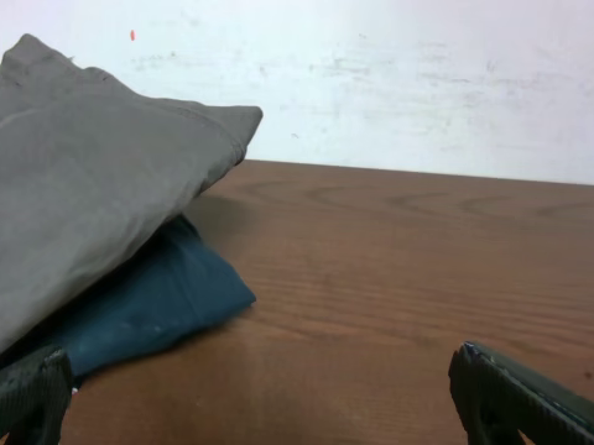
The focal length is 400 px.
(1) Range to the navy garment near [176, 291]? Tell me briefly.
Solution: Maybe 28.0 centimeters.
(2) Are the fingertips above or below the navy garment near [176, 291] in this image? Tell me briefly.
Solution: In the image, the fingertips are below the navy garment near [176, 291].
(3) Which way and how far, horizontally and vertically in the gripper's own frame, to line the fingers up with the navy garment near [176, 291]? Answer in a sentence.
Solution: It's 6.0 centimeters left and 9.3 centimeters down.
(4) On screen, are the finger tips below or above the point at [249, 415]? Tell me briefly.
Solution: The finger tips appear above the point at [249, 415] in the picture.
